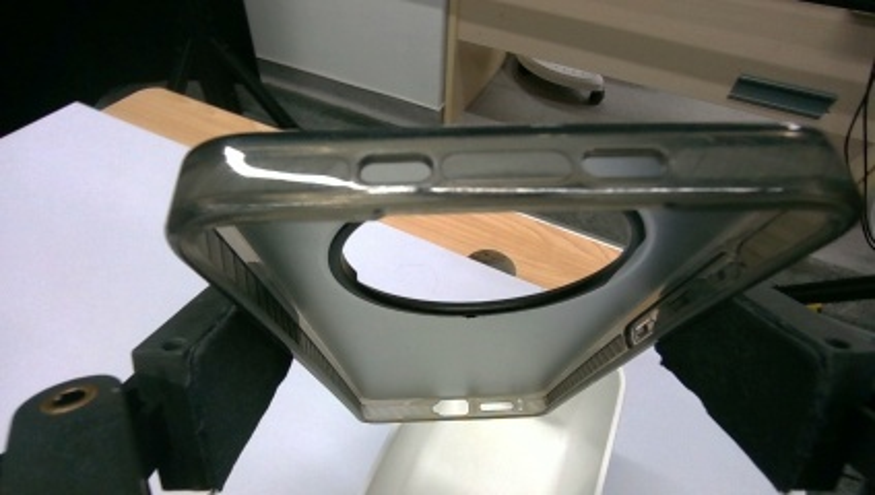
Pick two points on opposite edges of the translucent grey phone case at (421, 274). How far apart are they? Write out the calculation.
Physical span ≈ 7.6 cm
Opposite edges: (210, 280), (784, 265)
Span in pixels = √((784 − 210)² + (280 − 265)²) = 574 px
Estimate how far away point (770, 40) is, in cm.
101.5
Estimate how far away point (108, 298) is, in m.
0.363
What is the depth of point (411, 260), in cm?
40.0
